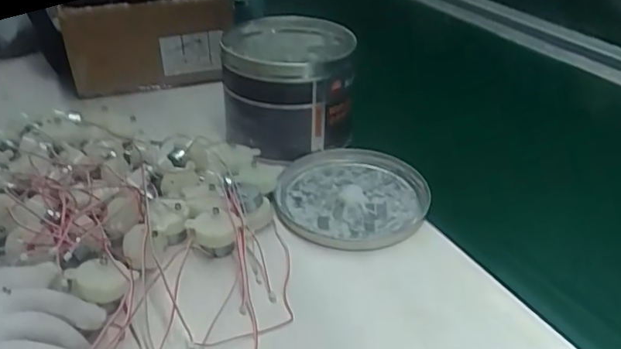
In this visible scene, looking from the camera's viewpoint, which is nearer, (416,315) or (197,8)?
(416,315)

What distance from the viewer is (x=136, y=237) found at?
382mm

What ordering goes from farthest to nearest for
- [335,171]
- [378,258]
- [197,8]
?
[197,8], [335,171], [378,258]

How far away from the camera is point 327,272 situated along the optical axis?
15.67 inches

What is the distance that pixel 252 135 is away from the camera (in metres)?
0.50

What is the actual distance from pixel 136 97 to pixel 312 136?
220mm

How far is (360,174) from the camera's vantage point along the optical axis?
497 mm

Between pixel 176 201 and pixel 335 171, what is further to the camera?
pixel 335 171

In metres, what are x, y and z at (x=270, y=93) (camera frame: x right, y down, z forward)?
(-0.034, -0.070, 0.470)

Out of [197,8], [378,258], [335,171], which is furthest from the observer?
[197,8]

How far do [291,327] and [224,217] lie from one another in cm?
9.8

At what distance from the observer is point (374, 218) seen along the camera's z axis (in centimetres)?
44.7

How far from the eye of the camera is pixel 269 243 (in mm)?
418

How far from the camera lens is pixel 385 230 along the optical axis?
0.43m

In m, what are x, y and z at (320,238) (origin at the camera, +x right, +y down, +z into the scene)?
(0.008, 0.050, 0.424)

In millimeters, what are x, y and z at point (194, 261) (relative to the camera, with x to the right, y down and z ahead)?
(-83, 63, 396)

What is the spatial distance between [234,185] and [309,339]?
14.4cm

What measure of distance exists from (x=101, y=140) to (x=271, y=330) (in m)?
0.24

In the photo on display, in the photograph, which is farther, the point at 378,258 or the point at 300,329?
the point at 378,258

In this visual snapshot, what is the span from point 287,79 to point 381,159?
4.54 inches

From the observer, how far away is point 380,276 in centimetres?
39.3

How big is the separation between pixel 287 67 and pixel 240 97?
58 millimetres

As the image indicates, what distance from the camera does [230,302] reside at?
368mm
